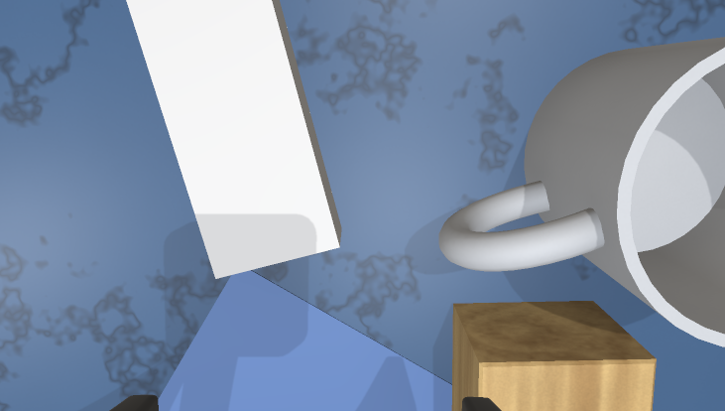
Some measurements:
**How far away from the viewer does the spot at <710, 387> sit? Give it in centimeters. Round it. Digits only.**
23

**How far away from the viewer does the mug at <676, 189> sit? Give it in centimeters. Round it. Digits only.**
21

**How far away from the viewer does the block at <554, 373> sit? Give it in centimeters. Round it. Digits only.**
17

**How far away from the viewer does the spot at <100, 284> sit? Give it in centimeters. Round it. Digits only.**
22

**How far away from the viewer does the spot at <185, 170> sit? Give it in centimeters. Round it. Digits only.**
19

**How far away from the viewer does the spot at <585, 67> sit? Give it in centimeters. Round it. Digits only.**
20

